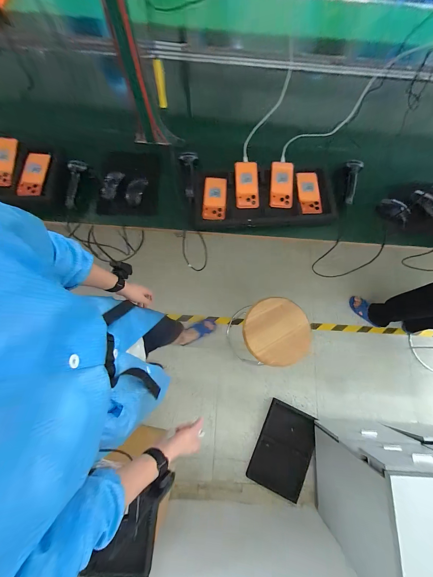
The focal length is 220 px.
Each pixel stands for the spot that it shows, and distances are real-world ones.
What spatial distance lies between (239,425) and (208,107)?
185.3cm

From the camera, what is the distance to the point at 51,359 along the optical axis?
304 mm

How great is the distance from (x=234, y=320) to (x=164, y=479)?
960mm

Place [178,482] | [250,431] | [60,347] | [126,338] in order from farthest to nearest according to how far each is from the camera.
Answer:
[250,431] → [178,482] → [126,338] → [60,347]

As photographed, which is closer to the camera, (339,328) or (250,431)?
(250,431)

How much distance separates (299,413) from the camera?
126.3cm

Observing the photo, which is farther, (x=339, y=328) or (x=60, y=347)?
(x=339, y=328)

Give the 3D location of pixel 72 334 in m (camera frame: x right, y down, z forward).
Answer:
(-0.217, 0.069, 0.331)

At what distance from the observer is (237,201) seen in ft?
2.51

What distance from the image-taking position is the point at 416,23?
44.97 inches

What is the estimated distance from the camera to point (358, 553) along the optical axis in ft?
2.80

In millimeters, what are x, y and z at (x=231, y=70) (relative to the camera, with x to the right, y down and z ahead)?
(67, -996, 1008)

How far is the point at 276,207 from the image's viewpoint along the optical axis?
30.18 inches

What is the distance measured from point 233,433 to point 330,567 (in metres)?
0.58

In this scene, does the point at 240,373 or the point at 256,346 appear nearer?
the point at 256,346

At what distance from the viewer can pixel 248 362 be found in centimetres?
130.7

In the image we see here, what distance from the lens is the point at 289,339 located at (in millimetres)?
957

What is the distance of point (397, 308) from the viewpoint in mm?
1252

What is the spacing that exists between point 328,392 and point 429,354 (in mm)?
651

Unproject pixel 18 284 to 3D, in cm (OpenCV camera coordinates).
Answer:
(-23.1, -0.5, 25.7)

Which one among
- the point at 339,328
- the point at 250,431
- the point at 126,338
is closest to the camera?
the point at 126,338

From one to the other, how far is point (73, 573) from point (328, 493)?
122.3cm

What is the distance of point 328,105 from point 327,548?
2.06 m
